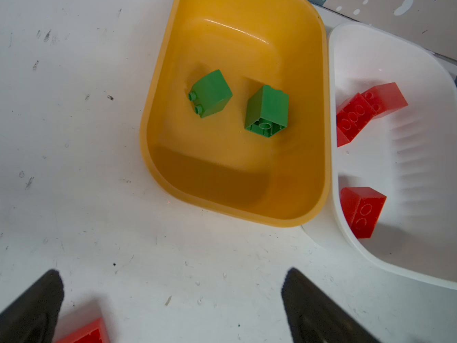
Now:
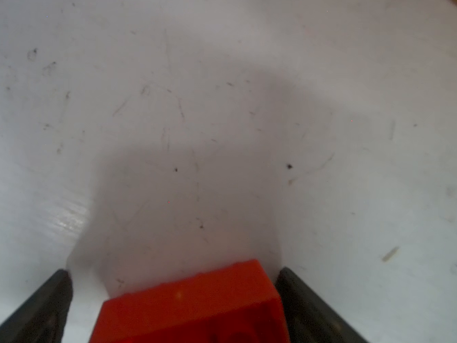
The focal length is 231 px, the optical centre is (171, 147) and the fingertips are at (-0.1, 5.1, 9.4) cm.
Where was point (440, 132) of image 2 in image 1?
[173, 239]
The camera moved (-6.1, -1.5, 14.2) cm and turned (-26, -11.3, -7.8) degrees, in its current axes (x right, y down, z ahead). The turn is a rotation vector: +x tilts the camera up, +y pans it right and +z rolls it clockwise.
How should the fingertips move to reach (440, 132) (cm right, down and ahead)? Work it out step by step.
Match in image 1: (173, 239)
Lens distortion: small
Corrected for the turn = (173, 239) rotated by (26, 11.3, 7.8) degrees = (213, 133)
Parallax in x = 213 - 440 = -227 px
Pixels from centre = 213 - 171 = 42 px
Depth = (focal length * move right - pixels from centre * move ahead) / parallax = (231 * (-6.1) - 42 * 14.2) / (-227) = (-1409.1 - 596.4) / (-227) = -2005.5 / (-227) = 8.8 cm
Right of the camera = (x - centre x) * depth / focal length = (440 - 171) * 8.8 / 231 = 10.2 cm
Down from the camera = (y - centre y) * depth / focal length = (132 - 147) * 8.8 / 231 = -0.6 cm
Offset = (right, down, depth) - fingertips = (10.2, -0.6, 8.8) - (-0.1, 5.1, 9.4) = (10.3, -5.7, -0.6) cm
If I closed now, would that point be between the fingertips? no
